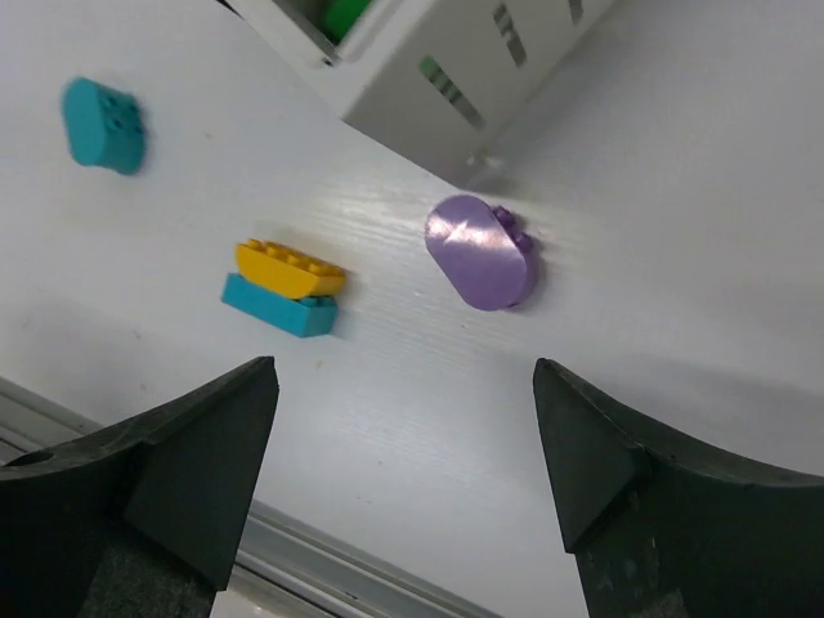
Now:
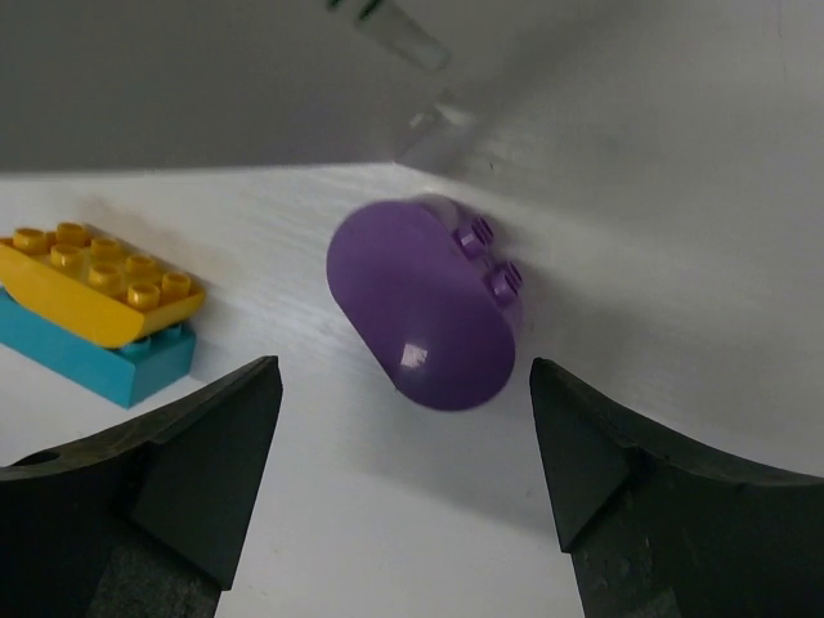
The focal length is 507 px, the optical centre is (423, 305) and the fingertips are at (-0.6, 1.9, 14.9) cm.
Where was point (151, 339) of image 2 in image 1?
[317, 298]
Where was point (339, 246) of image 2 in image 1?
[432, 221]
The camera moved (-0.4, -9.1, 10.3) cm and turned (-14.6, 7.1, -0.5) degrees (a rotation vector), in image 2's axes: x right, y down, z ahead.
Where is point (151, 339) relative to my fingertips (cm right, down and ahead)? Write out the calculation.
Same point in image 1: (317, 298)
Lens distortion: small
Without the rotation = (317, 298) rotated by (14.6, -7.1, 0.5) degrees = (244, 161)
Parallax in y = 161 − 339 = -178 px
Pixels from centre = 161 − 305 = -144 px
Depth = (focal length × move down − pixels from centre × move ahead) ÷ parallax = (507 × (-9.1) − (-144) × 10.3) ÷ (-178) = (-4613.7 − (-1483.2)) ÷ (-178) = -3130.5 ÷ (-178) = 17.6 cm
Right of the camera = (x − centre x) × depth ÷ focal length = (151 − 423) × 17.6 ÷ 507 = -9.4 cm
Down from the camera = (y − centre y) × depth ÷ focal length = (339 − 305) × 17.6 ÷ 507 = 1.2 cm
From the fingertips = (right, down, depth) − fingertips = (-9.4, 1.2, 17.6) − (-0.6, 1.9, 14.9) = (-8.8, -0.7, 2.7) cm
If I closed now, would that point be between the fingertips? no
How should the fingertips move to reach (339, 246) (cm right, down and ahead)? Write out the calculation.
Same point in image 1: (432, 221)
Lens distortion: small
Without the rotation = (432, 221) rotated by (14.6, -7.1, 0.5) degrees = (368, 78)
Parallax in y = 78 − 246 = -168 px
Pixels from centre = 78 − 305 = -227 px
Depth = (focal length × move down − pixels from centre × move ahead) ÷ parallax = (507 × (-9.1) − (-227) × 10.3) ÷ (-168) = (-4613.7 − (-2338.1)) ÷ (-168) = -2275.6 ÷ (-168) = 13.5 cm
Right of the camera = (x − centre x) × depth ÷ focal length = (339 − 423) × 13.5 ÷ 507 = -2.2 cm
Down from the camera = (y − centre y) × depth ÷ focal length = (246 − 305) × 13.5 ÷ 507 = -1.6 cm
From the fingertips = (right, down, depth) − fingertips = (-2.2, -1.6, 13.5) − (-0.6, 1.9, 14.9) = (-1.6, -3.5, -1.4) cm
If I closed now, would that point be between the fingertips? no
